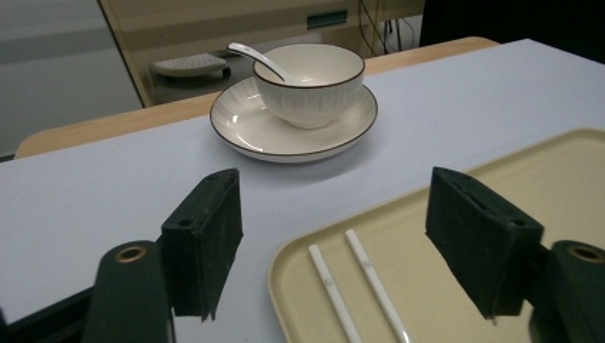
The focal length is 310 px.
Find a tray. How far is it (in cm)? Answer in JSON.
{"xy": [547, 177], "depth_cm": 28.1}
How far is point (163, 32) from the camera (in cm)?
118.1
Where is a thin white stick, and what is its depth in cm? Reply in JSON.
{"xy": [373, 277], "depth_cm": 20.7}
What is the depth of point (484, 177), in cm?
28.2
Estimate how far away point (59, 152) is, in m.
0.340
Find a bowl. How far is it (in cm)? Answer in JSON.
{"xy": [310, 103], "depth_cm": 28.7}
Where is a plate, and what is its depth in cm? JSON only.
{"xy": [257, 133], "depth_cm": 34.0}
